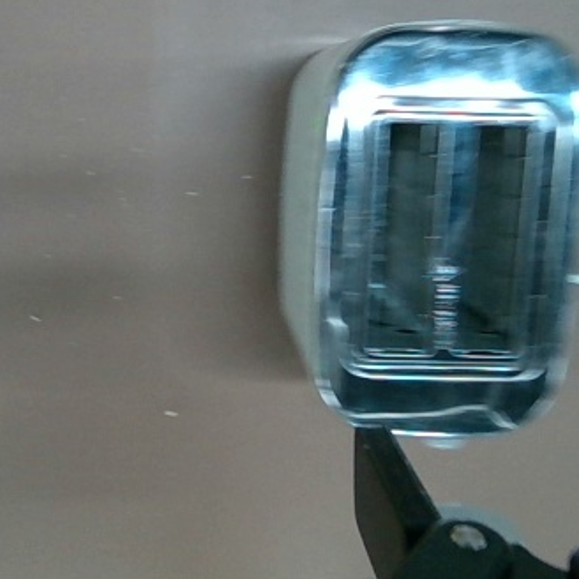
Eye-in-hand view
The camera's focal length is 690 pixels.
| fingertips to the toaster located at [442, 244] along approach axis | 23.7cm |
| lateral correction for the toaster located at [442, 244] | right |
